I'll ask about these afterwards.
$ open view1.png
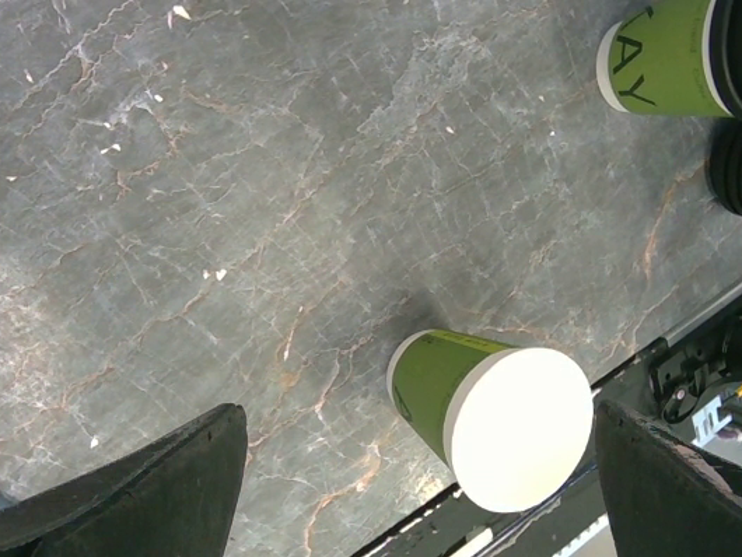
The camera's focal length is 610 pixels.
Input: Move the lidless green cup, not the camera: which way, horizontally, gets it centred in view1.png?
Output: left
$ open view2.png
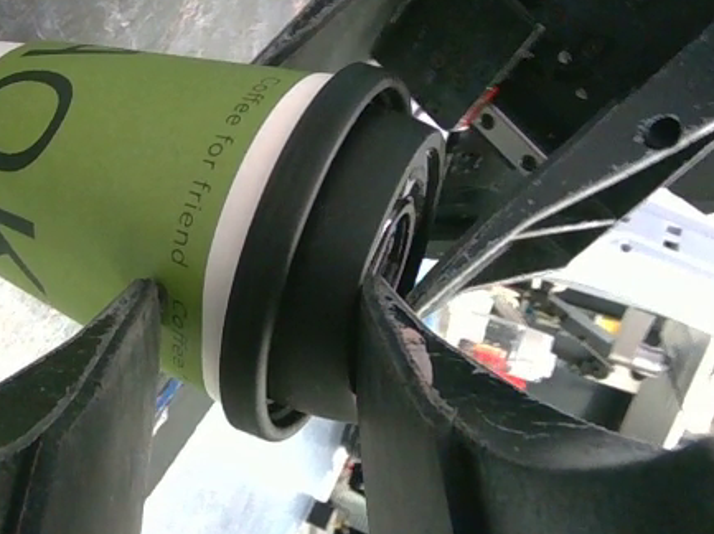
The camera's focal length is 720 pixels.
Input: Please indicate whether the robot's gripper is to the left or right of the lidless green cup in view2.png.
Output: right
